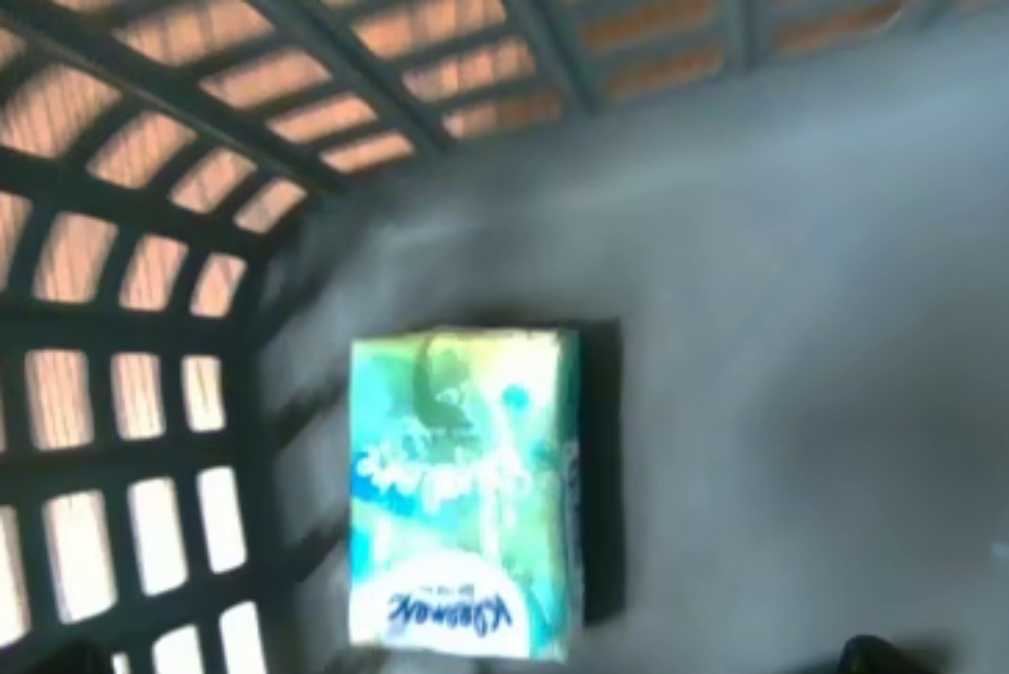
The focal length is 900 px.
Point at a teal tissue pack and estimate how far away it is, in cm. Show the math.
Pixel: (461, 395)
Opposite edges: (465, 331), (465, 653)
Span in pixels = 653 - 331 = 322 px
Real span ≈ 7.3 cm
Depth = focal length × real span / span in pixels = 900 × 7.3 / 322 = 20.4 cm
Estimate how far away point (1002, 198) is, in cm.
19.5
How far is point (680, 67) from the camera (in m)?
0.19
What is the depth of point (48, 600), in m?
0.18
